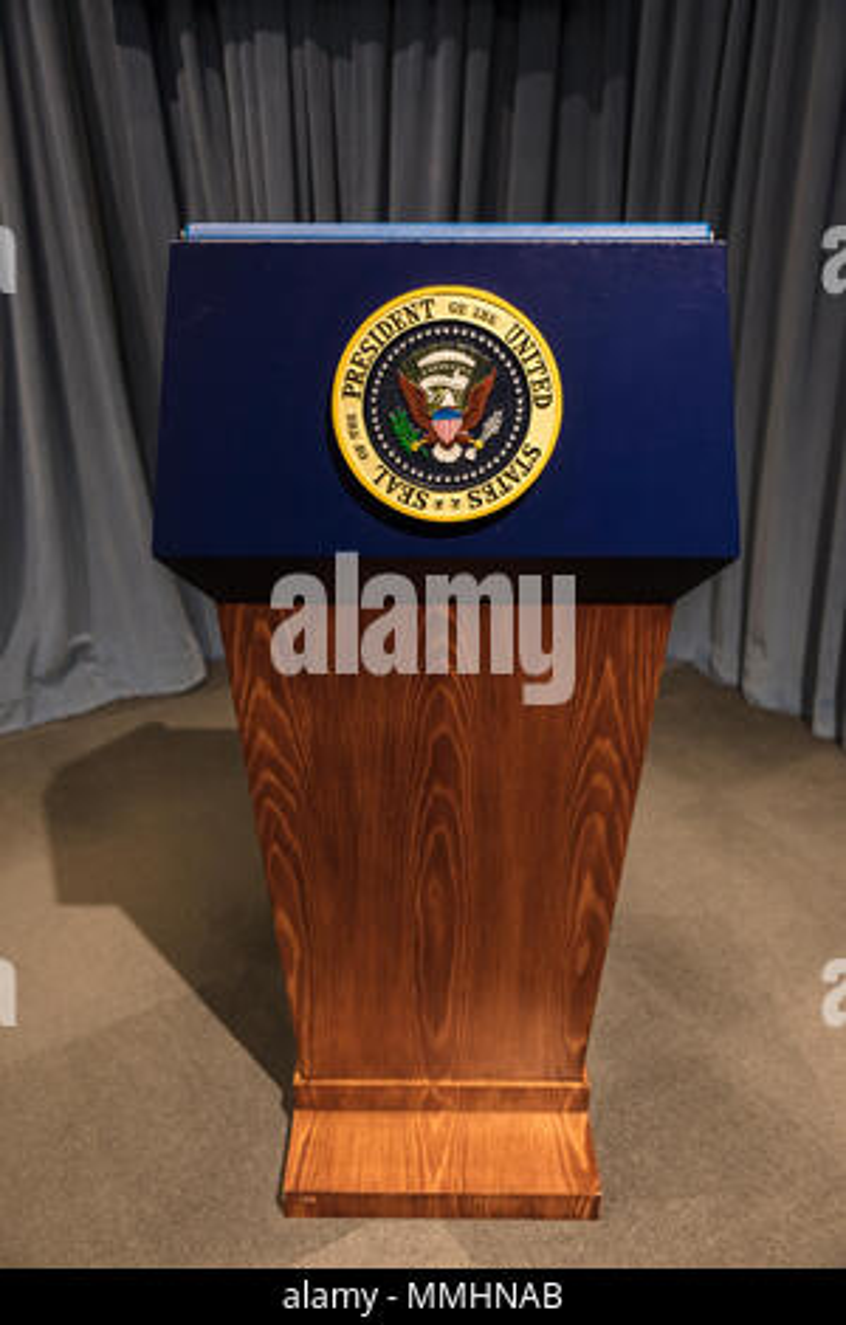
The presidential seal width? 1.1 ft
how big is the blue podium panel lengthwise 2.5 ft
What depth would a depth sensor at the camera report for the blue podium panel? 4.6 ft
